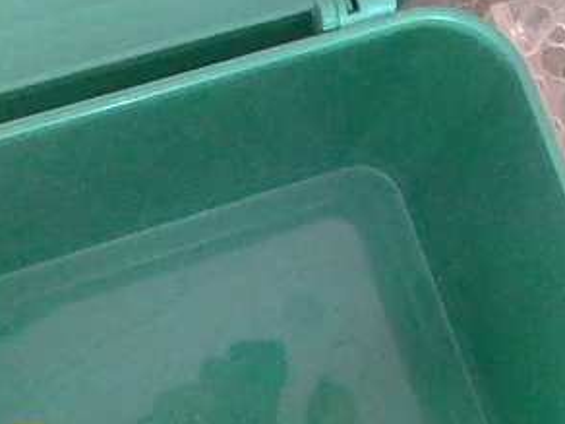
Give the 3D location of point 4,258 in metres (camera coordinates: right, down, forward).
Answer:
(-0.094, 0.016, 0.268)

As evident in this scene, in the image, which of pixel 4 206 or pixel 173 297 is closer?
pixel 4 206

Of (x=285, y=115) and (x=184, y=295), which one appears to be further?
(x=184, y=295)

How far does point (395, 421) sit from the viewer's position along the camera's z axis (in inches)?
11.05

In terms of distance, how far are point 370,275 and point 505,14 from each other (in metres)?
0.113

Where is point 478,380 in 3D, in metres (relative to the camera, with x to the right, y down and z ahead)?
(0.073, 0.062, 0.280)

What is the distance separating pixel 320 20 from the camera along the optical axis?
176 mm

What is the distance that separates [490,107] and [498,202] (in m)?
0.030

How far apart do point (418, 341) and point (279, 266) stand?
60 mm

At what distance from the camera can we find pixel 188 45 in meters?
0.180

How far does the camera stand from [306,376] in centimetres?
28.2

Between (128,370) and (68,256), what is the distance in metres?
0.047

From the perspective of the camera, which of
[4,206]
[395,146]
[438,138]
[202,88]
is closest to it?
[202,88]

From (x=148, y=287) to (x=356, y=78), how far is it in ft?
0.409

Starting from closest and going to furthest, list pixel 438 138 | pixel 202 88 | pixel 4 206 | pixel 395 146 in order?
pixel 202 88, pixel 4 206, pixel 438 138, pixel 395 146

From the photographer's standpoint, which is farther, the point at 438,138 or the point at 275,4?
the point at 438,138

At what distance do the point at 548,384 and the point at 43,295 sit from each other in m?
0.177

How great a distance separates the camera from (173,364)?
28.1 centimetres

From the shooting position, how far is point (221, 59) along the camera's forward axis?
186mm

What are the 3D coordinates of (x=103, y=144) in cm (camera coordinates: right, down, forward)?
(-4.4, -1.7, 19.2)

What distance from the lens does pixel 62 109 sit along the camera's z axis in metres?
0.171

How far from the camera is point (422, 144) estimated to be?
251mm

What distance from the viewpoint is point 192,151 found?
0.220 metres
